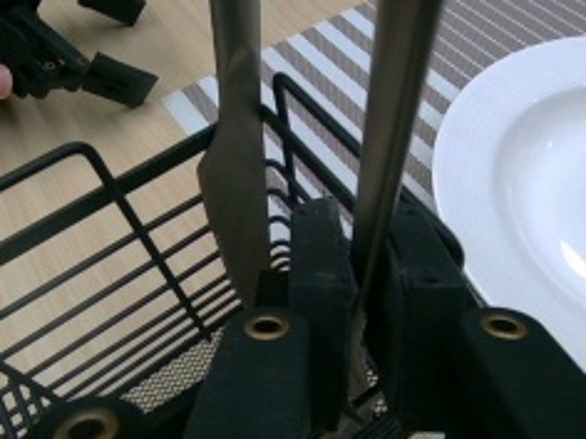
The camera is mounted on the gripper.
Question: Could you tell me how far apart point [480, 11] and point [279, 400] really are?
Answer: 14.6 inches

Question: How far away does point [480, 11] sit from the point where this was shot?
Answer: 14.3 inches

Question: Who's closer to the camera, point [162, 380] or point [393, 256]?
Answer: point [393, 256]

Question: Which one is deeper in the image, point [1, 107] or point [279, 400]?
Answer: point [1, 107]

